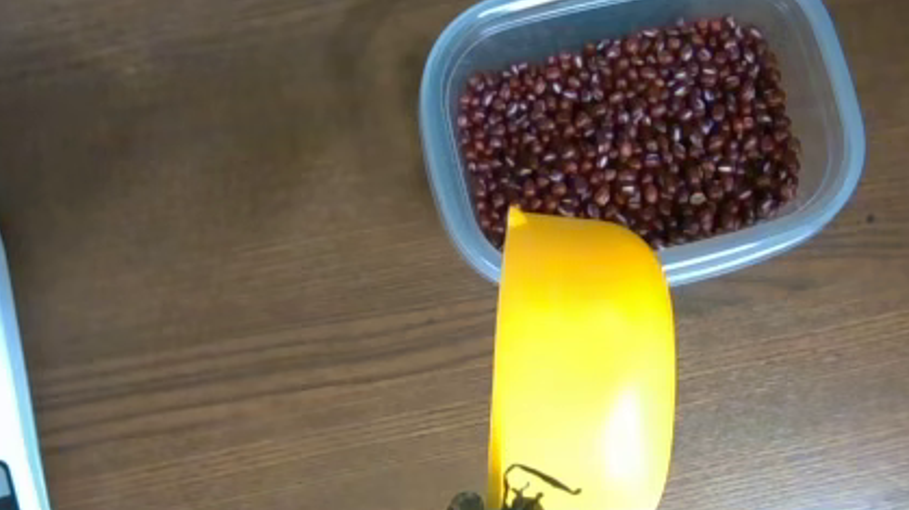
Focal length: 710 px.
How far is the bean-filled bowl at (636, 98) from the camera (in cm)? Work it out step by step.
Actual span ≈ 16.2 cm
Edges: (430, 173), (850, 80)
Apparent span = √((850 - 430)² + (173 - 80)²) = 430 px
Distance from the camera = focal length · actual span / apparent span = 710 · 16.2 / 430 = 26.7 cm
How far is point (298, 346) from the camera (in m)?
0.32
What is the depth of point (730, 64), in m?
0.29
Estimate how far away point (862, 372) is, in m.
0.33
